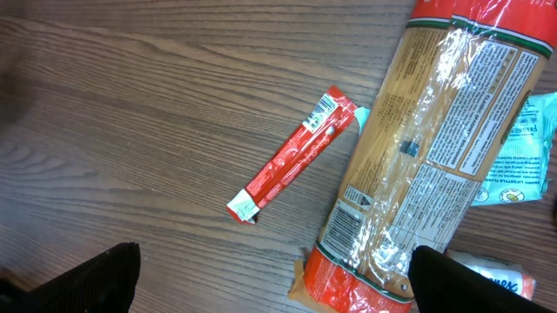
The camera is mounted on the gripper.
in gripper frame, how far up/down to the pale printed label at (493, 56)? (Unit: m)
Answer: It's 0.056 m up.
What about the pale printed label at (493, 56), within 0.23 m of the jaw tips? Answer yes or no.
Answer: Yes
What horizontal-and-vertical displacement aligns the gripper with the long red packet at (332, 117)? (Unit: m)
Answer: About 0.046 m right and 0.001 m up.
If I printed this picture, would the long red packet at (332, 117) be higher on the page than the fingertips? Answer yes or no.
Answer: Yes.
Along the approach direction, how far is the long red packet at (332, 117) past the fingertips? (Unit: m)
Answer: Around 0.160 m forward.
